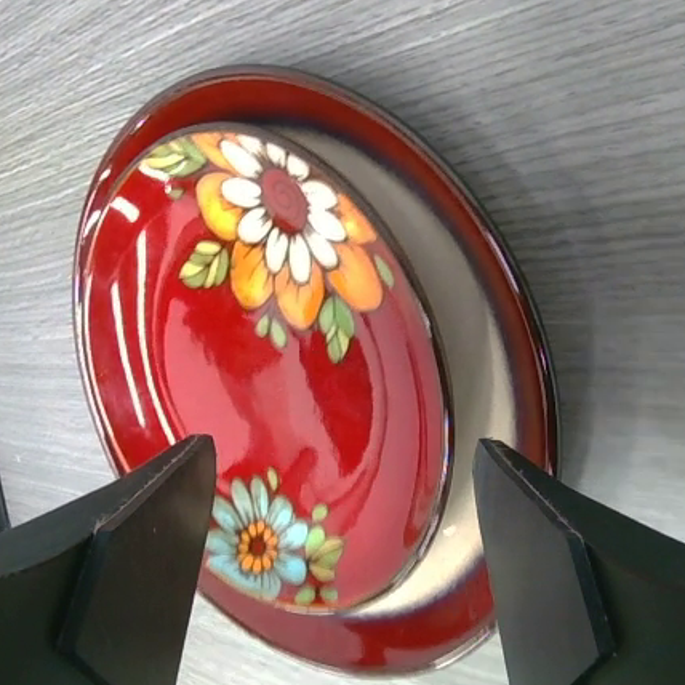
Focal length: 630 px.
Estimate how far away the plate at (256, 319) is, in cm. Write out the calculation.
Physical size ≈ 15.3 cm
Opposite edges: (209, 125), (321, 612)
Apparent size = √((321 − 209)² + (612 − 125)²) = 500 px
Distance = focal length × physical size / apparent size = 630 × 15.3 / 500 = 19.3 cm
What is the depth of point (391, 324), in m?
0.166
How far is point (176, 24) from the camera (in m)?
0.210
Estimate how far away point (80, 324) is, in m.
0.251
